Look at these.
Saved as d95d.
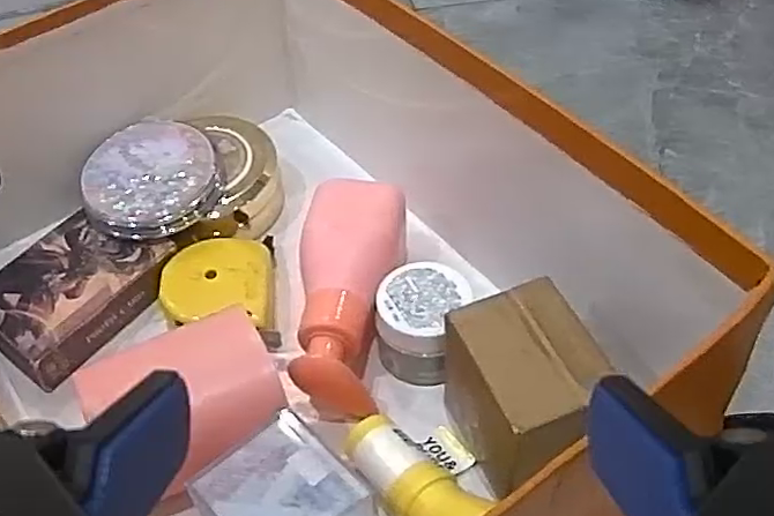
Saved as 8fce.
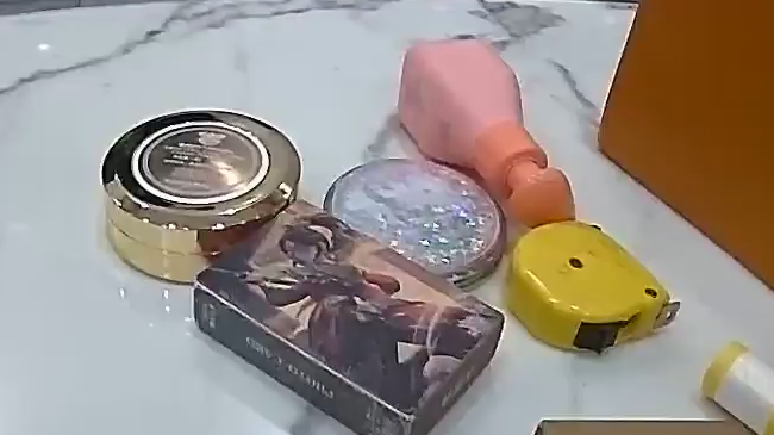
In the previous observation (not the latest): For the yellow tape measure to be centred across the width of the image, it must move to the right.
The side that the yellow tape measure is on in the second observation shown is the right.
